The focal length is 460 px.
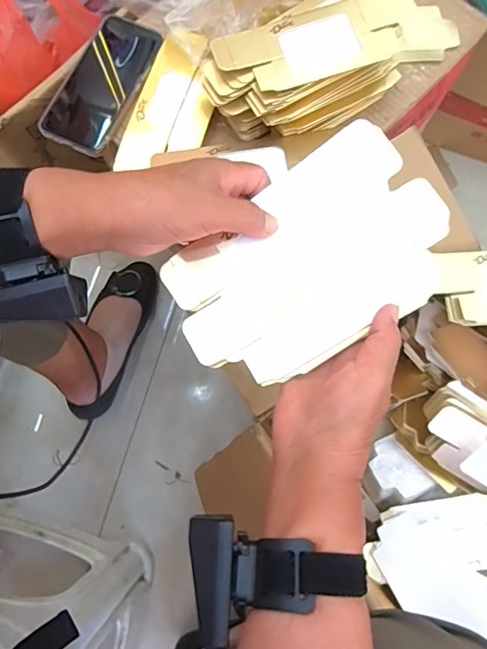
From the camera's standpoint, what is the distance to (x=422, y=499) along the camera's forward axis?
0.597 metres

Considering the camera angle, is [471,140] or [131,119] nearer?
[131,119]

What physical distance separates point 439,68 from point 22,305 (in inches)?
20.01

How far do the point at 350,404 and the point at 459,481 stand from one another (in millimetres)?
393

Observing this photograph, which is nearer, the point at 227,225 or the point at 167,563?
the point at 227,225

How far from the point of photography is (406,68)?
49.6cm

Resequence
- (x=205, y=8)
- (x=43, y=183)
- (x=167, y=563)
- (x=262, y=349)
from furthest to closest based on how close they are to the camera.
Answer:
(x=167, y=563) → (x=205, y=8) → (x=262, y=349) → (x=43, y=183)

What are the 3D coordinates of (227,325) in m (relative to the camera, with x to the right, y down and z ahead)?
(-0.013, 0.000, 0.366)

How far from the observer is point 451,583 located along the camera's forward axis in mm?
547

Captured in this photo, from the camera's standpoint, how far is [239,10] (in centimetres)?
45.0

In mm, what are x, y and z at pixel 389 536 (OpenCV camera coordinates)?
(180, 259, 576)

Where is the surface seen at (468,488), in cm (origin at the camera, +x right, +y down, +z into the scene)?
(28.5, 20.6, 59.1)

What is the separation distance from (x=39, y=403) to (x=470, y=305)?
2.128 ft

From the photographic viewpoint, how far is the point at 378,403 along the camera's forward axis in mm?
300

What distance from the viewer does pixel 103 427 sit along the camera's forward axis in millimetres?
741

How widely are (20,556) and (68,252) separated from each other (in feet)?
2.037

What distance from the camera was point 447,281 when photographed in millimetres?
480

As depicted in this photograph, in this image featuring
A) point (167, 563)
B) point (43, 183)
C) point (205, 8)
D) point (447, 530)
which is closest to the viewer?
point (43, 183)

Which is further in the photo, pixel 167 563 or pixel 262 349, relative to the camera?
pixel 167 563

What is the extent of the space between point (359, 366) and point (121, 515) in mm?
556

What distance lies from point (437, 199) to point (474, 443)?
1.101 ft

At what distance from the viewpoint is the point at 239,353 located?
14.28 inches

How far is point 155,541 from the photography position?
2.394ft
